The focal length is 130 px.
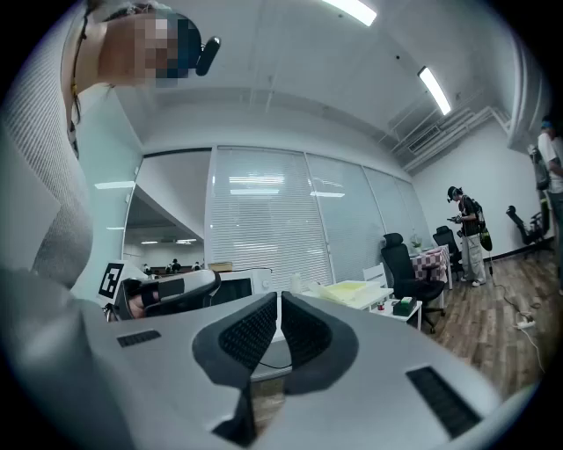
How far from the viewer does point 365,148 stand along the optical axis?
2110 mm

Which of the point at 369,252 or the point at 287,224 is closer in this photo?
the point at 287,224

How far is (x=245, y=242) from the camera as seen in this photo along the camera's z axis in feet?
3.537

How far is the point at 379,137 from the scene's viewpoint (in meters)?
2.282

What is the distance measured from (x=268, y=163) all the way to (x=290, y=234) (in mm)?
834

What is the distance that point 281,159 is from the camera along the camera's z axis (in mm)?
1466

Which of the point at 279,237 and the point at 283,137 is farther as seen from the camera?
the point at 283,137

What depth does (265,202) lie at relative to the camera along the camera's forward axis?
123.8 centimetres

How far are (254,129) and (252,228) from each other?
4.233ft

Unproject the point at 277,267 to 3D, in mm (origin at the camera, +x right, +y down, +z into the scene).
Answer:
(-33, 351, 1088)

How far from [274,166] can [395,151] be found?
3.463m

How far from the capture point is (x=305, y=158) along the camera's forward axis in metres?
1.562

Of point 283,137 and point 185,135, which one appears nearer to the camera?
point 185,135

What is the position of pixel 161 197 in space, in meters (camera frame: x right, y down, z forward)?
(-2.089, -0.501, 1.820)

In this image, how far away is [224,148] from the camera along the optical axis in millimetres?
1293

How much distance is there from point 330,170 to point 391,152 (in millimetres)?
2512

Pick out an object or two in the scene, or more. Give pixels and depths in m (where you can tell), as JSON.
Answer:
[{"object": "person", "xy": [466, 224]}, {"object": "black chair", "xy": [405, 264]}, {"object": "microwave", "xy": [236, 286], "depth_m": 0.652}]

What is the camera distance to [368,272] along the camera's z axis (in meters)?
1.139
